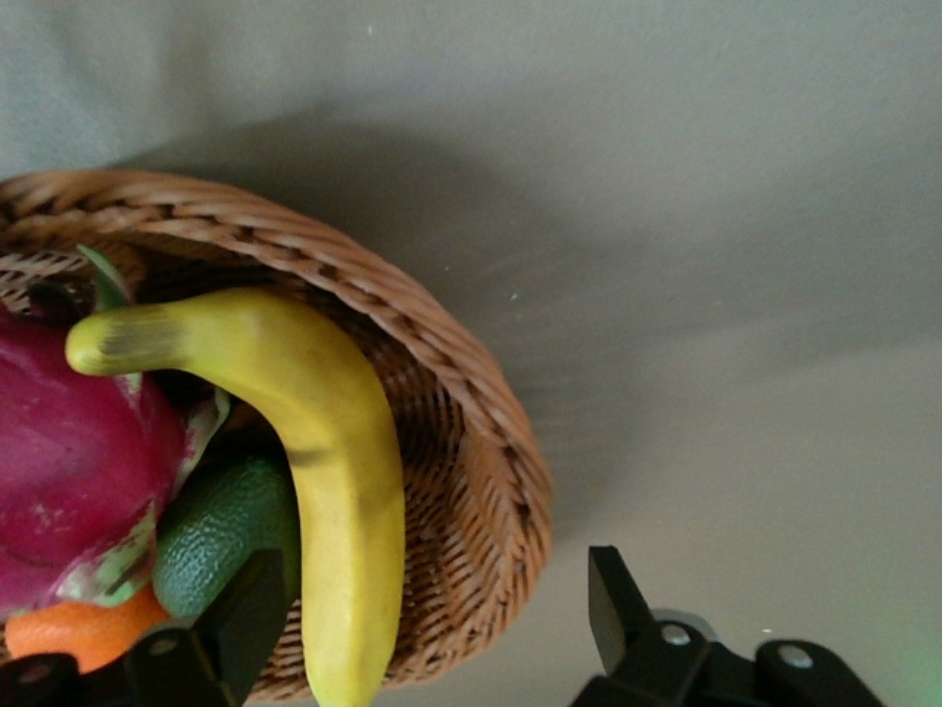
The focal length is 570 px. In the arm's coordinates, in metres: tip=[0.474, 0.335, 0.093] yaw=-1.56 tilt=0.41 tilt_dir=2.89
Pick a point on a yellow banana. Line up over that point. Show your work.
Yellow banana: pixel (331, 472)
Going straight down, the gripper lands at: (471, 382)
Error right in the image ≈ -0.043 m
Error up in the image ≈ -0.002 m
Image right, in the arm's axes = (cos(yaw), sin(yaw)) = (cos(-1.56), sin(-1.56)) = (0.011, -1.000)
Image up, in the arm's axes = (-sin(yaw), cos(yaw)) = (1.000, 0.011)
Move = error right × image right + error up × image up = -0.043 × (0.011, -1.000) + (-0.002) × (1.000, 0.011) = (-0.002, 0.043) m
Goal = tip + move = (0.474, 0.335) + (-0.002, 0.043) = (0.472, 0.378) m
Length of the move = √((-0.002)² + 0.043²) = 0.043 m
Lined up already (within 0.02 m)? 0.043 ≥ 0.02, so no
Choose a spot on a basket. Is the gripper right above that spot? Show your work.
Basket: pixel (471, 427)
Going straight down, the gripper lands at: (471, 382)
Error right in the image ≈ 0.007 m
Error up in the image ≈ 0.025 m, after correcting for the viewing angle (in raw pixels, the point is below the landing spot)
Image right, in the arm's axes = (cos(yaw), sin(yaw)) = (cos(-1.56), sin(-1.56)) = (0.011, -1.000)
Image up, in the arm's axes = (-sin(yaw), cos(yaw)) = (1.000, 0.011)
Move = error right × image right + error up × image up = 0.007 × (0.011, -1.000) + 0.025 × (1.000, 0.011) = (0.025, -0.007) m
Goal = tip + move = (0.474, 0.335) + (0.025, -0.007) = (0.499, 0.328) m
Length of the move = √(0.025² + (-0.007)²) = 0.026 m
Lined up (within 0.02 m)? 0.026 ≥ 0.02, so no
